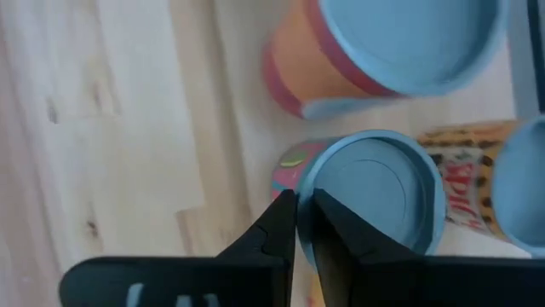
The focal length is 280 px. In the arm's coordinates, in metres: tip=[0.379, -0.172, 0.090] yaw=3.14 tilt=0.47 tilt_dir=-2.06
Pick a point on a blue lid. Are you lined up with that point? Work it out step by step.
Blue lid: pixel (374, 192)
Spot straight below the gripper: (260, 188)
Error right in the image ≈ 0.031 m
Error up in the image ≈ 0.003 m
Image right, in the arm's axes = (cos(yaw), sin(yaw)) = (cos(3.14), sin(3.14)) = (-1.000, 0.002)
Image up, in the arm's axes = (-sin(yaw), cos(yaw)) = (-0.002, -1.000)
Move = error right × image right + error up × image up = 0.031 × (-1.000, 0.002) + 0.003 × (-0.002, -1.000) = (-0.031, -0.003) m
New position = tip + move = (0.379, -0.172) + (-0.031, -0.003) = (0.348, -0.175) m
Distance to move = √((-0.031)² + (-0.003)²) = 0.031 m
Lined up (within 0.02 m)? 0.031 ≥ 0.02, so no
